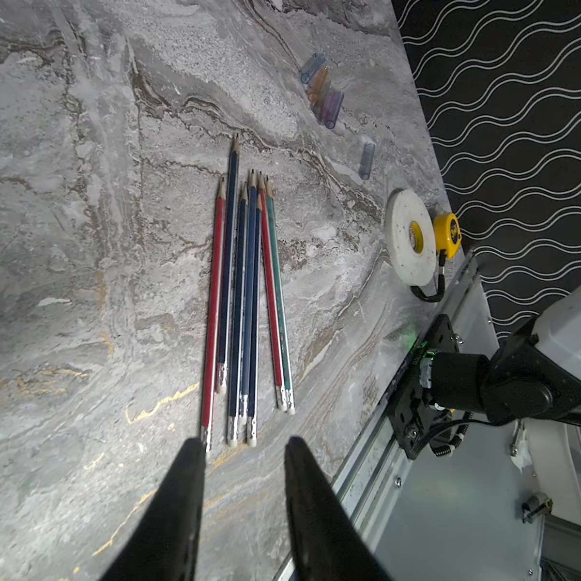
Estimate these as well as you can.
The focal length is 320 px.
Right now, the white tape roll at (411, 241) is 42 cm from the gripper tips.
